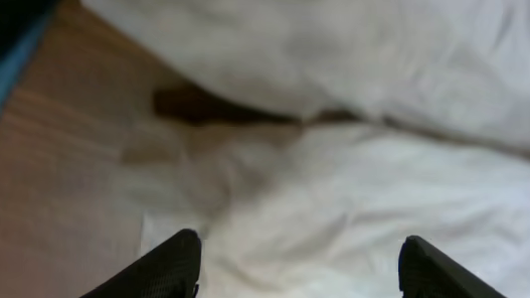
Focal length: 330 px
> Could you tell me how far to the left or right the pale fabric at pixel (382,181) is from the fingers (cm)? Answer in JSON. Use signs: + is right.
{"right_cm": 5.1}
> Would a 20 centimeters advance of the TCP along its approach vector fall short of the pale fabric at pixel (382,181)? Answer in JSON.
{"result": false}
